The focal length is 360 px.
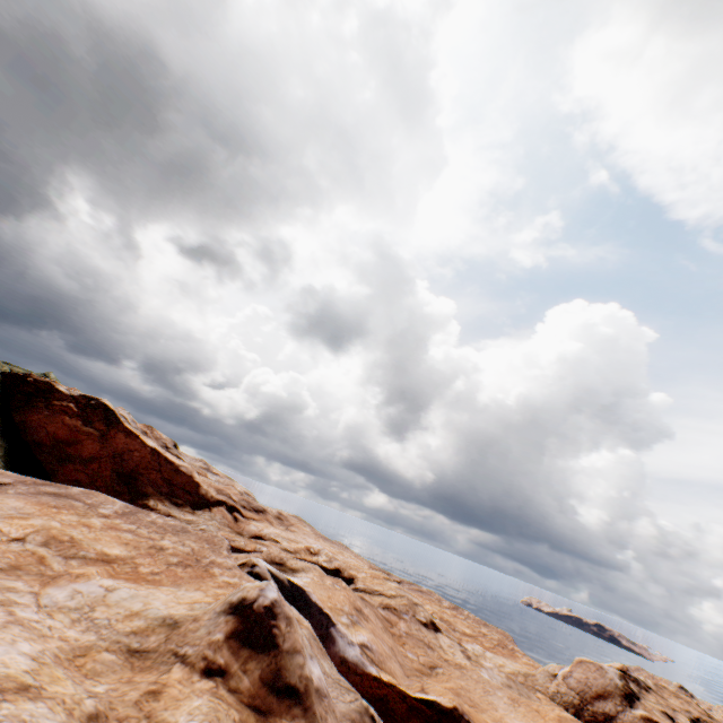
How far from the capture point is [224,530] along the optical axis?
1516 inches

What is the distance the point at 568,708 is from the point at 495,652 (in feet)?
36.9

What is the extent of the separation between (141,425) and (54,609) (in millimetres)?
45691

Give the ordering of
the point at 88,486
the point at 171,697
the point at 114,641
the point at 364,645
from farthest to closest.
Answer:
the point at 88,486
the point at 364,645
the point at 114,641
the point at 171,697

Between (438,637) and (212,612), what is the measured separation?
24.8m

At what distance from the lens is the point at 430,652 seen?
92.7ft

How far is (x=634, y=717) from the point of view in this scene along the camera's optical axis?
1229 inches

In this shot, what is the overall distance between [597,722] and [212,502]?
141 feet

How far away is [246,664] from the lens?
1315cm

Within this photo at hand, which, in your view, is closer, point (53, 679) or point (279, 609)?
point (53, 679)

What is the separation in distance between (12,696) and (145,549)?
1344cm

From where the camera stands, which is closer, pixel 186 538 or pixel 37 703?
pixel 37 703

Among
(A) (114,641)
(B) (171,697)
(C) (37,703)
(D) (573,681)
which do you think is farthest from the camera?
(D) (573,681)

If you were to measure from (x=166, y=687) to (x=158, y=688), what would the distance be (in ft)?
0.85

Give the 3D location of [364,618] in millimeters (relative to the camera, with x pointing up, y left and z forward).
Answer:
(-17585, -193, 24734)

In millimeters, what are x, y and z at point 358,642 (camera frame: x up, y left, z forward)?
(-16550, 167, 21312)

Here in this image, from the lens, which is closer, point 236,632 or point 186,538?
point 236,632

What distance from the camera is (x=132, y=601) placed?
51.1 ft

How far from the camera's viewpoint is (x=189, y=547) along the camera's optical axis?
22.4 meters

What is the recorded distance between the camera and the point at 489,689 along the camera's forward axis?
25.9m

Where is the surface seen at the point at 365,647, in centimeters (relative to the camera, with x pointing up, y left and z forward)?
(-1680, -23, 2120)

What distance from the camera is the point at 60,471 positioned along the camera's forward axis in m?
34.0

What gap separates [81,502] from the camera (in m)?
22.9
